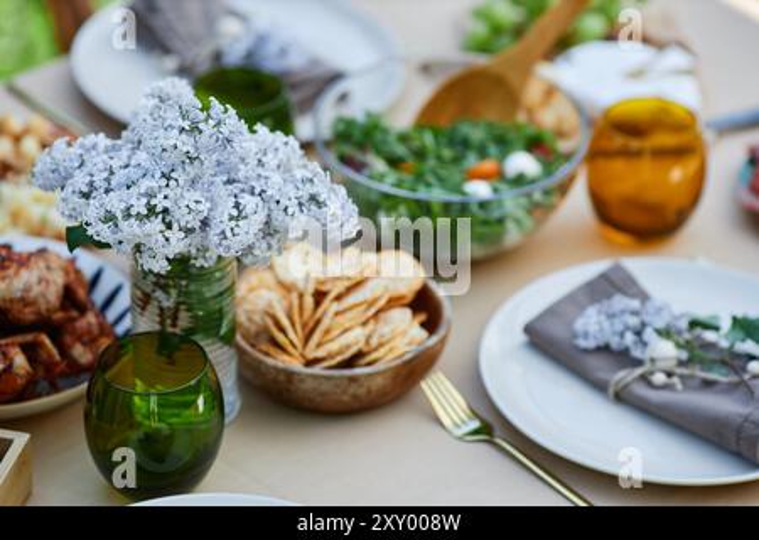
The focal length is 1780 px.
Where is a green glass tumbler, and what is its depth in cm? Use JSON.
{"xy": [154, 414], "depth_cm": 112.9}
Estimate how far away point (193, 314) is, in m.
1.19
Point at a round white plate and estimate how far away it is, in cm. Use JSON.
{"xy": [216, 500], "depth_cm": 111.6}
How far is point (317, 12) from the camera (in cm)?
179.4
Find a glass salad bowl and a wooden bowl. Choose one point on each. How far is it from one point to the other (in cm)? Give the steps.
Glass salad bowl: at (451, 159), depth ≈ 147.2 cm
Wooden bowl: at (351, 378), depth ≈ 122.4 cm
Offset in the image plane ≈ 18.4 cm
Depth offset = 147.2 - 122.4 = 24.8 cm
Straight-line distance = sqrt(offset in the image plane^2 + depth offset^2) = sqrt(18.4^2 + 24.8^2) = 30.9 cm
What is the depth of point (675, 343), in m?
1.26
